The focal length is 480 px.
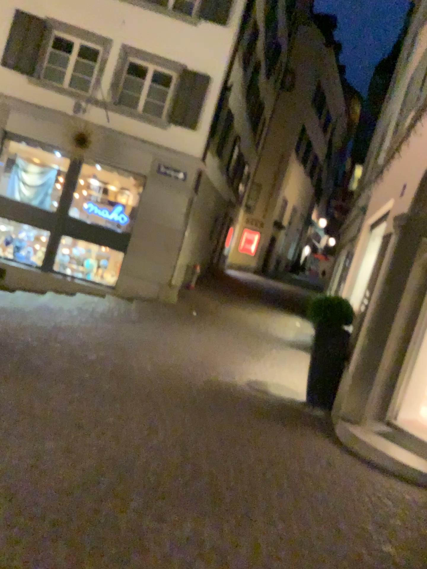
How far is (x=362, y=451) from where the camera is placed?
14.8 feet

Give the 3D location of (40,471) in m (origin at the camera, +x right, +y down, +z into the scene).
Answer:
(-0.96, 1.07, 2.66)

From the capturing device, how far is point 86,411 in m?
3.85

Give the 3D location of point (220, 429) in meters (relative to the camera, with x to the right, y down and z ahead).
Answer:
(0.07, 1.33, 4.22)

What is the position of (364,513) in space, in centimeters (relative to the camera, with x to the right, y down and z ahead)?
(100, 155, 316)

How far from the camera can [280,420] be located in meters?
4.96

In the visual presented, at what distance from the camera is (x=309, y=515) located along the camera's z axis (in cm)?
291

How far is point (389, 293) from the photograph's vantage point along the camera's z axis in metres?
4.91

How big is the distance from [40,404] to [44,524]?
1729 millimetres

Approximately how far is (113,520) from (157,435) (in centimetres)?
135

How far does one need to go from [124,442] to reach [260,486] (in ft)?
3.25

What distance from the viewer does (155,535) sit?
2303 mm

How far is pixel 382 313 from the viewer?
4.98m

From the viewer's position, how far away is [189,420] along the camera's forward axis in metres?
4.26

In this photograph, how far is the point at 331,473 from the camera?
380 cm
